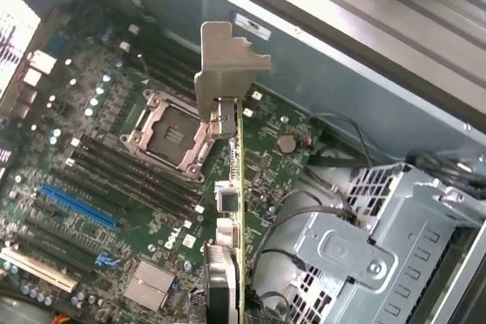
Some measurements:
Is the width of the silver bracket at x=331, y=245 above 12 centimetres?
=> no
